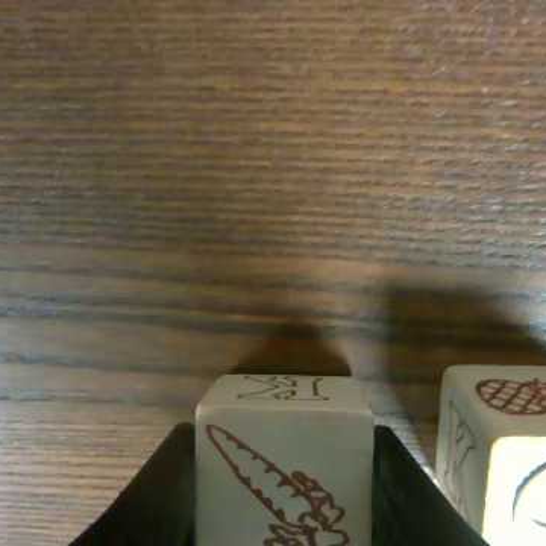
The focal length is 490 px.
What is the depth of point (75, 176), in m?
0.11
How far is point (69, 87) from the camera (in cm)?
10.1
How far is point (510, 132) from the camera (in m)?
0.10
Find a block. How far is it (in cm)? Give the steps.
Position in the image: (284, 425)
Edges: (196, 460), (372, 460)
Apparent size = 372 - 196 = 176 px
True size ≈ 2.8 cm
Depth = focal length · true size / apparent size = 490 · 2.8 / 176 = 7.8 cm
